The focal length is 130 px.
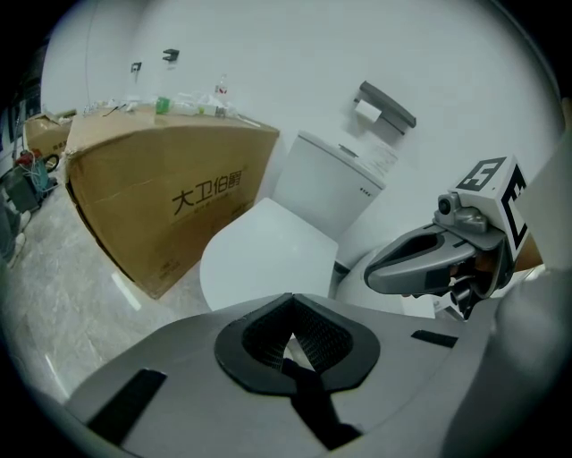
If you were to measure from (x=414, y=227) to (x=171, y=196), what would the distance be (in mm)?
1145

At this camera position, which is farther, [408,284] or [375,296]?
[375,296]

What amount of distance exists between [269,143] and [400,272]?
29.18 inches

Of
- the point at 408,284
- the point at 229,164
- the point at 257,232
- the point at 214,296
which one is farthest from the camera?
the point at 229,164

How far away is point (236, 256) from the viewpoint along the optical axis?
33.2cm

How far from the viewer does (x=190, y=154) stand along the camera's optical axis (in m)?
0.287

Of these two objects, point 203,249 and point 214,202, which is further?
point 203,249

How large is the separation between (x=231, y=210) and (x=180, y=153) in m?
0.440

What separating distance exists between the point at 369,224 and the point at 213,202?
835 mm

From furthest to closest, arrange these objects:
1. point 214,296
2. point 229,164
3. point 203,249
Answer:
1. point 203,249
2. point 229,164
3. point 214,296

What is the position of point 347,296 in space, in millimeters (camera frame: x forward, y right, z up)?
(716, 343, -405)

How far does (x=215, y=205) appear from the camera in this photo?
535 mm

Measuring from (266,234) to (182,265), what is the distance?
17.47 inches

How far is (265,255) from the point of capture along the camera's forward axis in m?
0.370

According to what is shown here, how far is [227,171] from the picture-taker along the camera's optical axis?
482 mm

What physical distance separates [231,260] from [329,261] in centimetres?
31.1

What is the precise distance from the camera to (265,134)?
54.8 cm

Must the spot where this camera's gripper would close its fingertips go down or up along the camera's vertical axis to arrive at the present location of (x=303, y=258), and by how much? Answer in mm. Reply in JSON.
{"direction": "down", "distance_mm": 40}

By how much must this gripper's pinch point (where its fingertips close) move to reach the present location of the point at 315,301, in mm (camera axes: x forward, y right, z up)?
(-14, 12, -3)

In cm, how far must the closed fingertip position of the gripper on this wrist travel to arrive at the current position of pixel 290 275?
26.3

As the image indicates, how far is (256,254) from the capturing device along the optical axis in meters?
0.361

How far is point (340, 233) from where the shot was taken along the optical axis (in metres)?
0.531

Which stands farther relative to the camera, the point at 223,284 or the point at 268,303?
the point at 223,284

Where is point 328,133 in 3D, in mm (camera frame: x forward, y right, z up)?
(579, 195, 474)

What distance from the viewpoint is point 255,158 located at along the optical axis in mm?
603

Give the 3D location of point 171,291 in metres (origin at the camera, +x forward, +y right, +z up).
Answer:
(0.465, -0.538, -0.286)

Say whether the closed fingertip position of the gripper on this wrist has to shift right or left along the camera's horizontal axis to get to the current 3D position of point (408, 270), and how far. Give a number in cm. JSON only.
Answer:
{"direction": "right", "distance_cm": 9.3}
